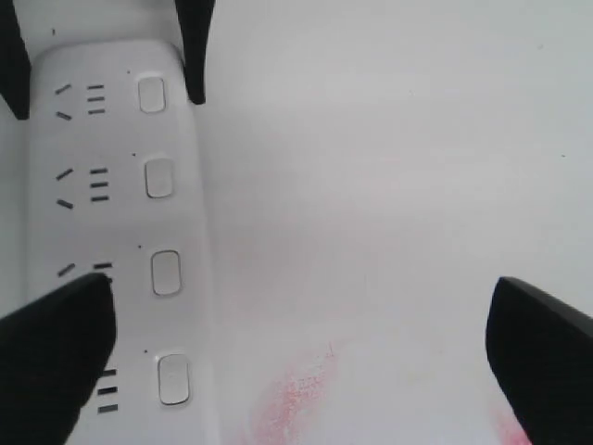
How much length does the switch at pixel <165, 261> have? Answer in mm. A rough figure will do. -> 19 mm.
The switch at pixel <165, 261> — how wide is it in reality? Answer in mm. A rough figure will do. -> 11 mm.
